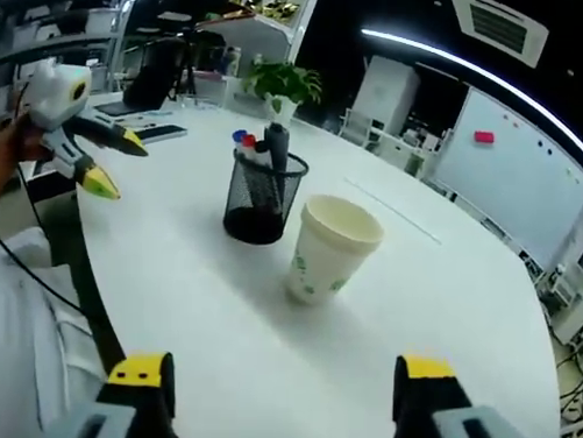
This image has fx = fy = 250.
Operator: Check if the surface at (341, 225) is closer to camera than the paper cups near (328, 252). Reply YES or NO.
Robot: NO
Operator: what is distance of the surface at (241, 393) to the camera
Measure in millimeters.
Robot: 142 mm
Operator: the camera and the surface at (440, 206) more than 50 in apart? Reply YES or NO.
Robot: NO
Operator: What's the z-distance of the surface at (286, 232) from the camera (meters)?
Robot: 0.337 m
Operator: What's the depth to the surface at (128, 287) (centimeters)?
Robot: 18.4 cm
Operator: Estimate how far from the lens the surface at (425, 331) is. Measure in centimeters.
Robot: 24.4 cm
